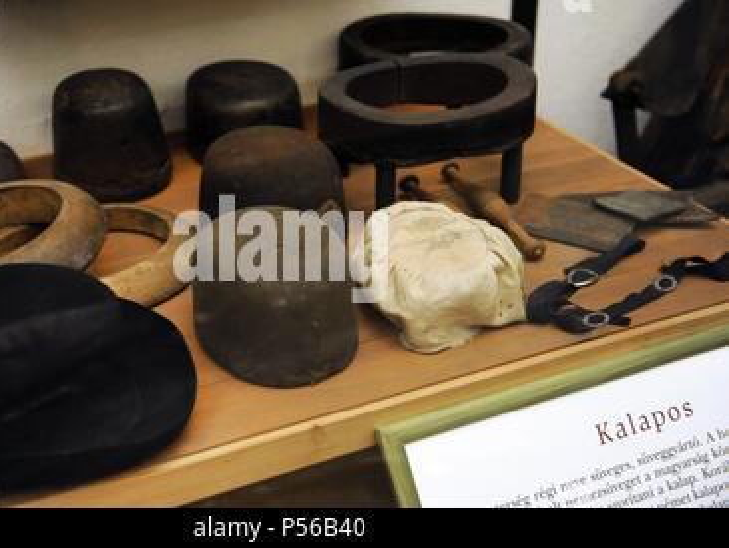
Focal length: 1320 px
What would you say the width of the white cloth bundle at column 441, row 275 is (meters)?

I'd estimate 0.18 metres.

If I drew a straight line from the white cloth bundle at column 441, row 275 to the black felt hat at column 24, row 385, how long would it be (meters)?

Roughly 0.42 metres.

The black felt hat at column 24, row 385 — depth (meters)?

1.20 metres or so.

